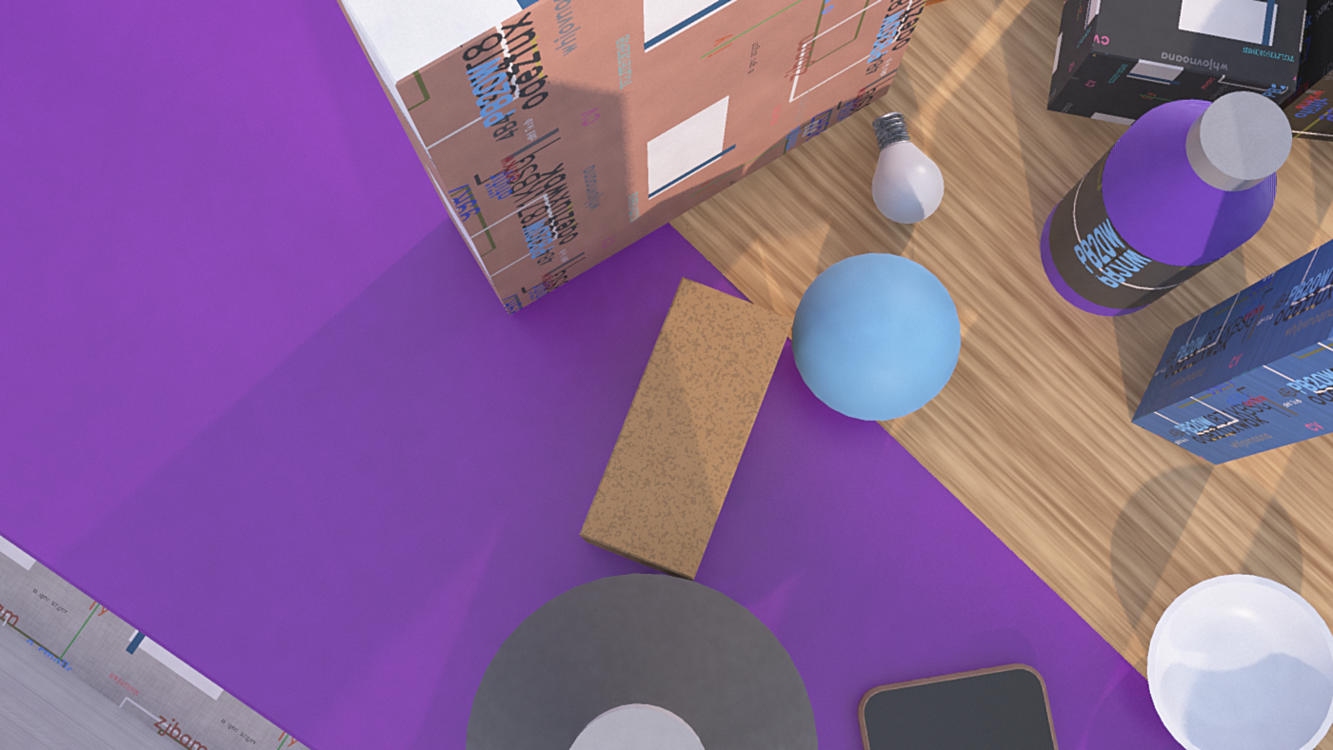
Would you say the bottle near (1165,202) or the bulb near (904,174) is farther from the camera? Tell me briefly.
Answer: The bulb is the more distant one.
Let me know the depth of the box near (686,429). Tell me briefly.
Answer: Close to 56 cm.
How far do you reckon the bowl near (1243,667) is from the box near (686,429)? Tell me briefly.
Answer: My estimate is 25 cm.
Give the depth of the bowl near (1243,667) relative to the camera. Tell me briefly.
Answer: About 59 cm from the camera.
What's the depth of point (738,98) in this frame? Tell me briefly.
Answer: It's roughly 52 cm from the lens.
